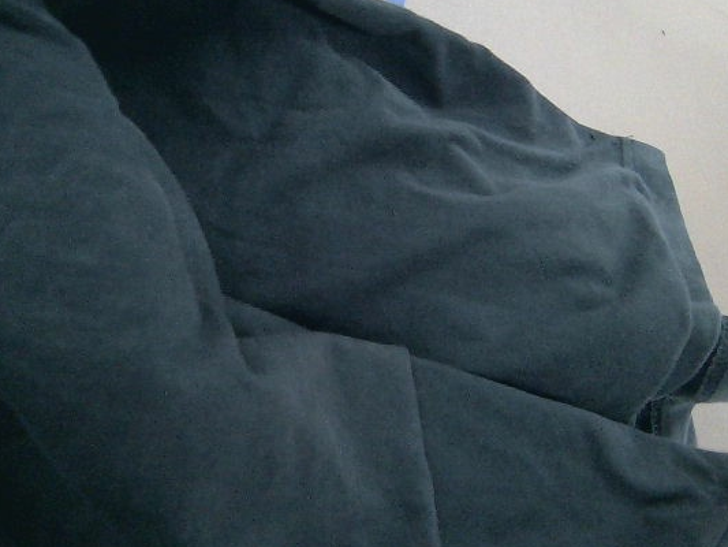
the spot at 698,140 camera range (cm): 38
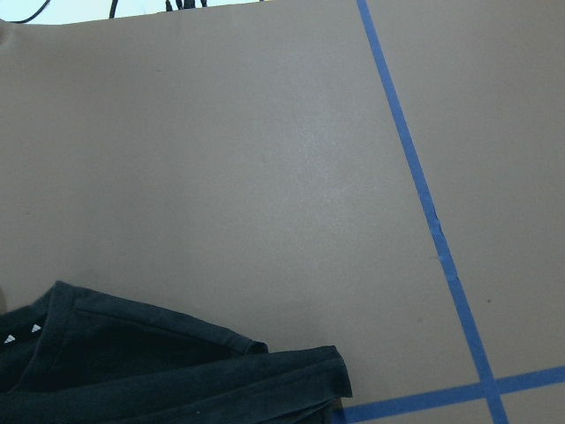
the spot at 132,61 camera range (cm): 40
